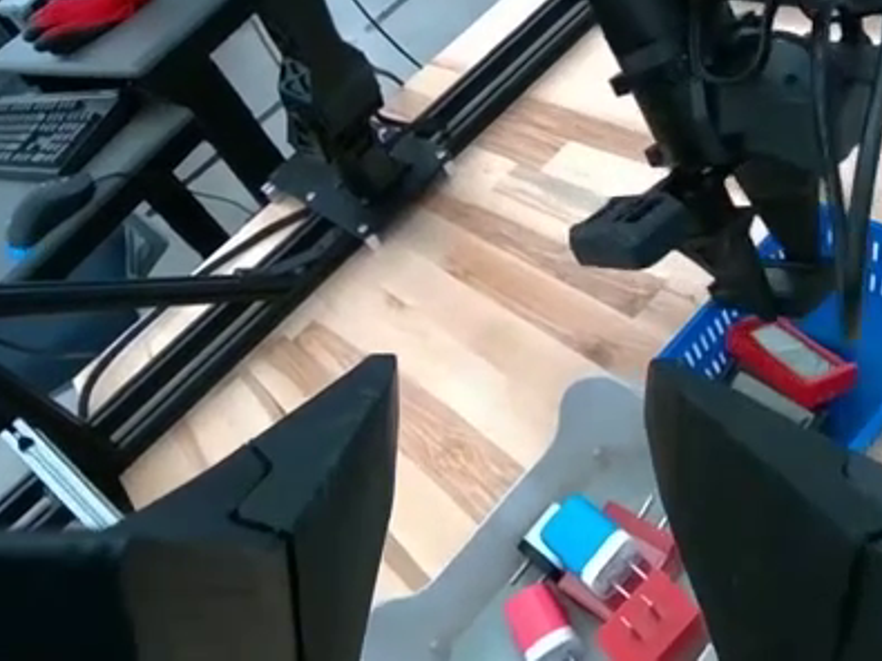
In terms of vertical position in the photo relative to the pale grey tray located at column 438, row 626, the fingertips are further up.
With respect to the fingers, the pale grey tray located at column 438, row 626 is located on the left.
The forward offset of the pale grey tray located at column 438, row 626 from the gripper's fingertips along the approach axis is 209 mm.
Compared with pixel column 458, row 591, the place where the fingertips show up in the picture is higher.
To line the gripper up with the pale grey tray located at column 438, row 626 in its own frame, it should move 21 mm left and 274 mm down.
